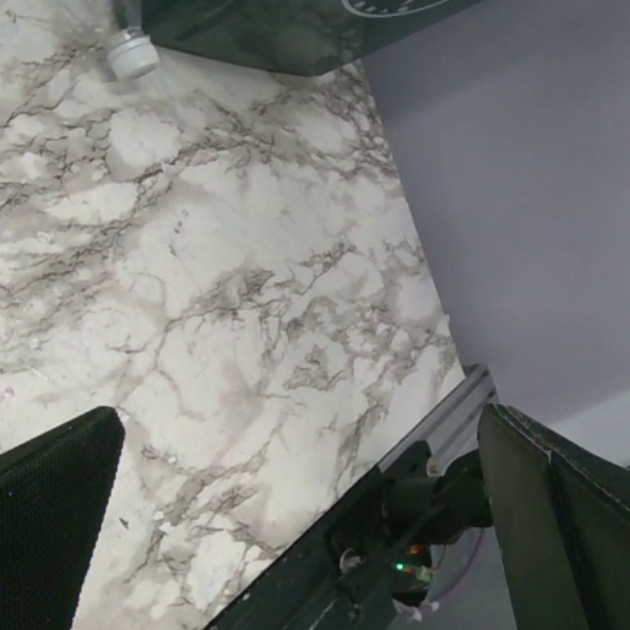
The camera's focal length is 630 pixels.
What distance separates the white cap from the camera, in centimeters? approx. 41.9 cm
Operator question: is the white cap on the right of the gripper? no
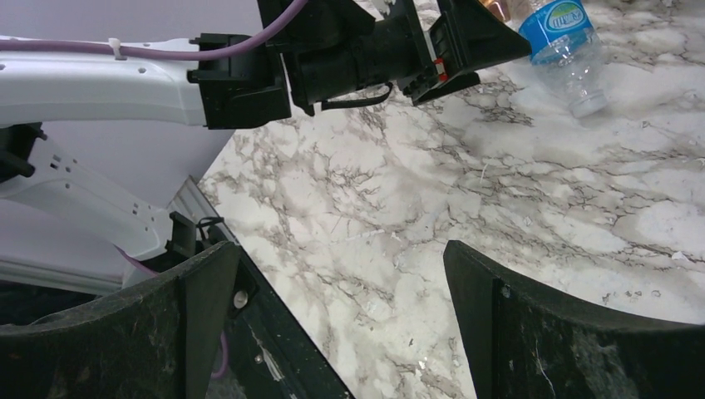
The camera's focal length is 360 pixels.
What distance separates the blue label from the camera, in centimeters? approx. 36.1 cm
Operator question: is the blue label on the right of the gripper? yes
